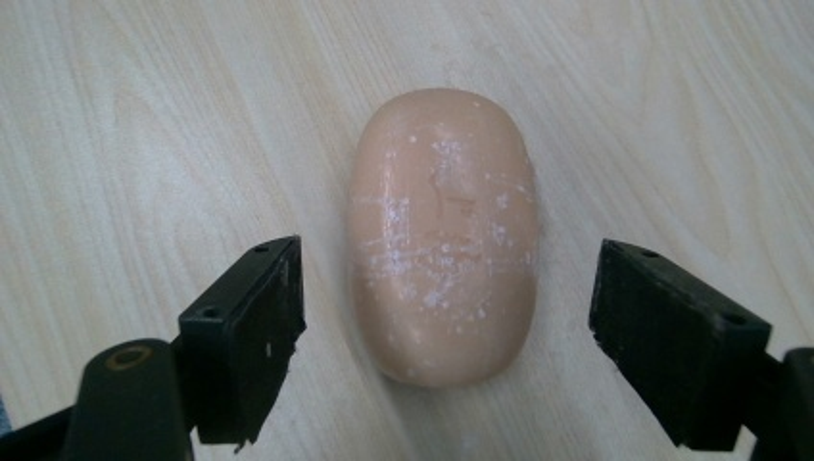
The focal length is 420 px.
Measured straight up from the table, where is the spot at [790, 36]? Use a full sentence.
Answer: Measured up from the table, the spot at [790, 36] is at 0.00 m.
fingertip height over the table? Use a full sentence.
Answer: The tool tip's height over the table is 0.03 m.
